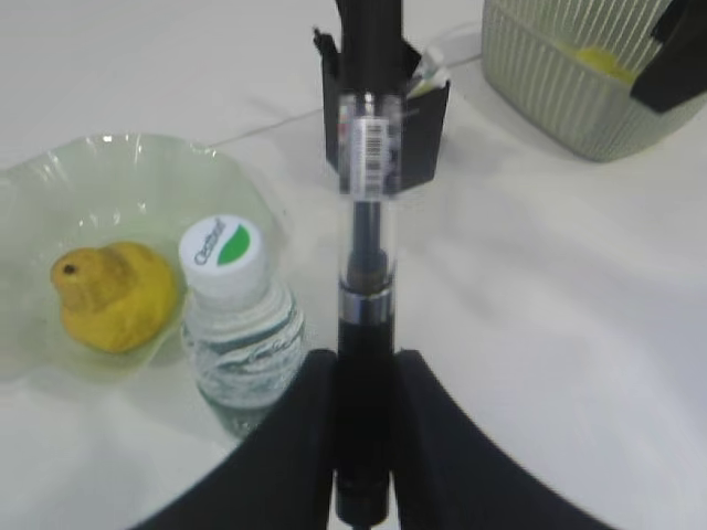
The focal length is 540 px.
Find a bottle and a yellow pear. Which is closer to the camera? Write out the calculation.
Bottle: pixel (244, 320), depth ~ 23.1 cm
Yellow pear: pixel (116, 287), depth ~ 33.2 cm
Comparison: 23.1 < 33.2
Answer: bottle
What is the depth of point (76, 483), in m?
0.324
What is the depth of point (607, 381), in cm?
36.3
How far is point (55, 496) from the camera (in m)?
0.320
